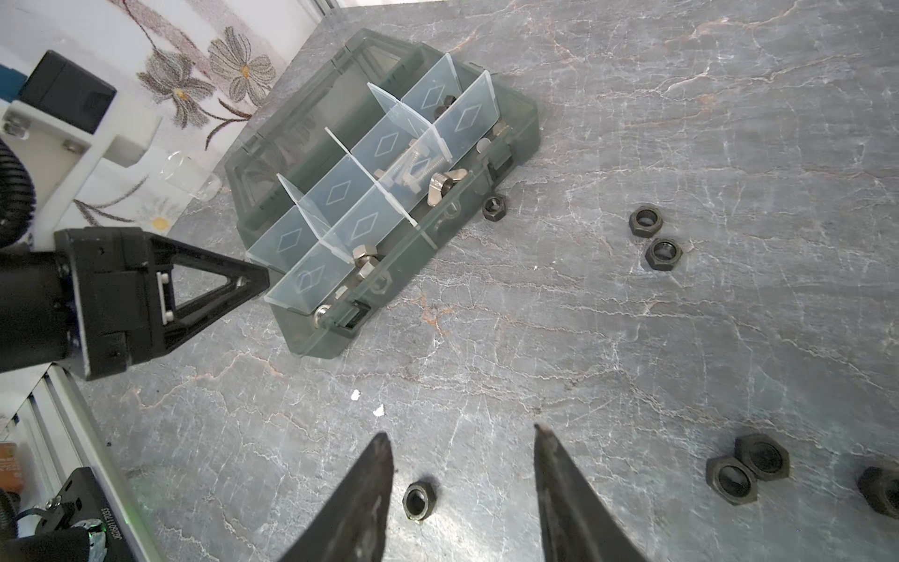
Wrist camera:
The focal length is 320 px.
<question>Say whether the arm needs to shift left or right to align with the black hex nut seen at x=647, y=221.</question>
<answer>right</answer>
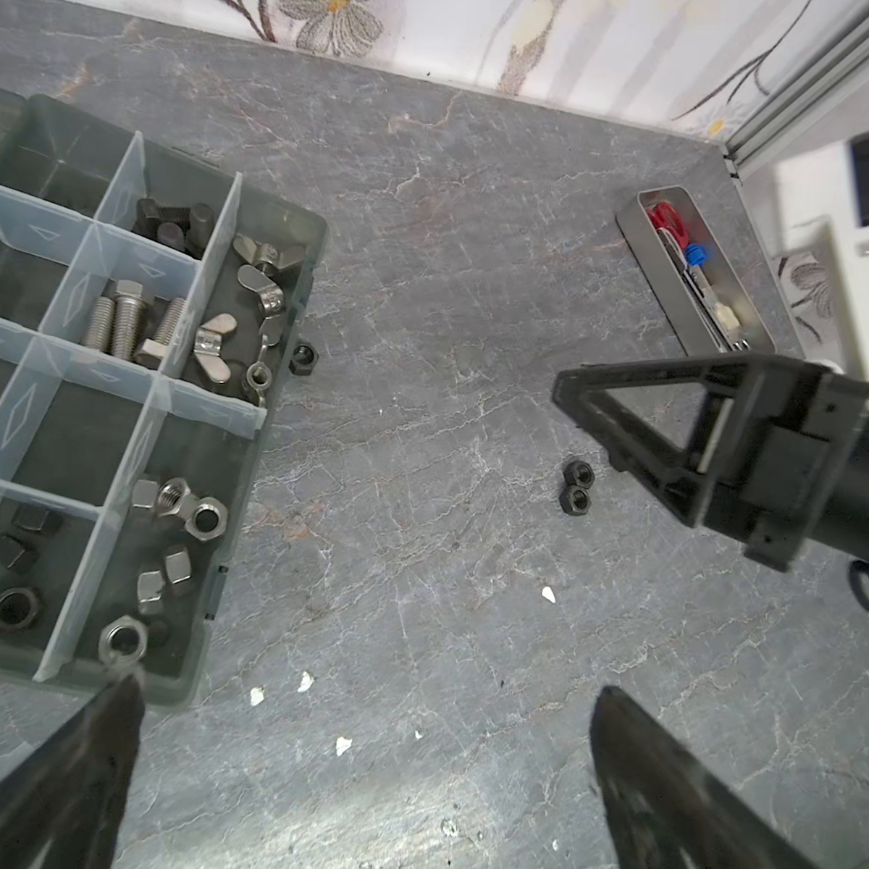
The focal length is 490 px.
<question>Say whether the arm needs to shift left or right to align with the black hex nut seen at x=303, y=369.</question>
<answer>left</answer>
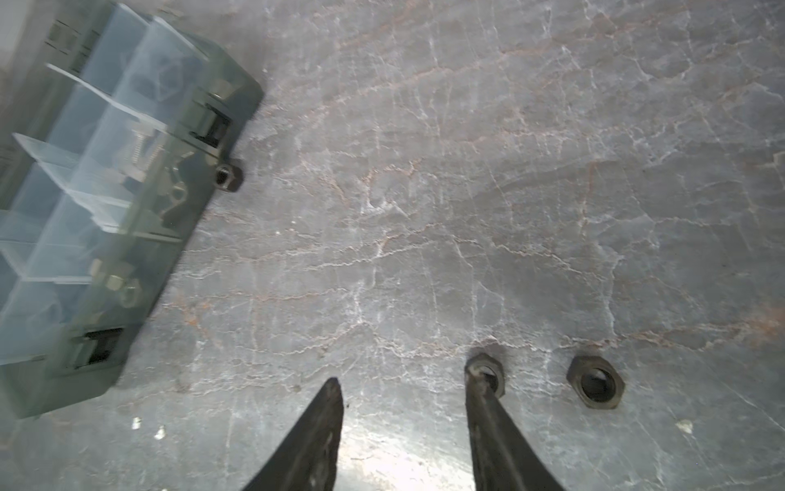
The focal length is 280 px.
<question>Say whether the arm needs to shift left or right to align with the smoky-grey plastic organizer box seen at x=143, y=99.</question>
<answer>left</answer>
